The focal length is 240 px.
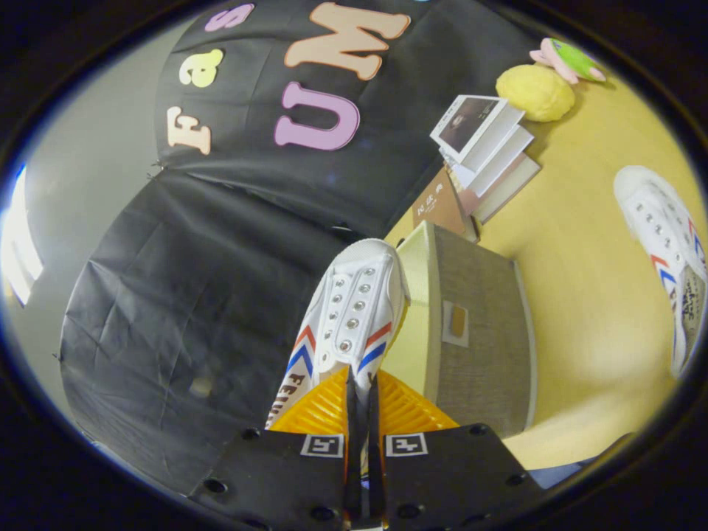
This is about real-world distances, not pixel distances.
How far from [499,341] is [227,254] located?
1004 millimetres

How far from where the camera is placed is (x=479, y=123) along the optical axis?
31.0 cm

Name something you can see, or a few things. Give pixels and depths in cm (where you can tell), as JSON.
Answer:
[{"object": "yellow plush ball", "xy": [535, 92]}, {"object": "white canvas shoe", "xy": [348, 313]}, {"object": "grey fabric storage box", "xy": [481, 331], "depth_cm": 18.8}]

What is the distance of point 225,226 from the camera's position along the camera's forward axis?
990mm

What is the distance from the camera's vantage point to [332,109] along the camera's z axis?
0.74 m

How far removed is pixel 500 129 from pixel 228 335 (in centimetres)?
98.9

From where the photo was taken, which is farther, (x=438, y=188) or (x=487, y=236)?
(x=438, y=188)

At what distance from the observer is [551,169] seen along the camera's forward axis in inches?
10.31

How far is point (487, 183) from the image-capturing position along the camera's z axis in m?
0.36

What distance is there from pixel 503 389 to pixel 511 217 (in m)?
0.31

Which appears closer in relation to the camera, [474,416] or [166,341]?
[474,416]

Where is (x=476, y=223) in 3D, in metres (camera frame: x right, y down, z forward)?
(0.237, -0.096, 0.426)

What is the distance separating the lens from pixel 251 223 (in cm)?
104.9

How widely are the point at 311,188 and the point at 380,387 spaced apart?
3.600 ft

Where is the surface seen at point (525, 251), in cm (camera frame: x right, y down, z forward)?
(25.1, -2.7, 29.2)

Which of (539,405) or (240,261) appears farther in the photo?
(240,261)

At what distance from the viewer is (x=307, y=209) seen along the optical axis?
3.603ft

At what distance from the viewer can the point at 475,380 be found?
0.16 metres
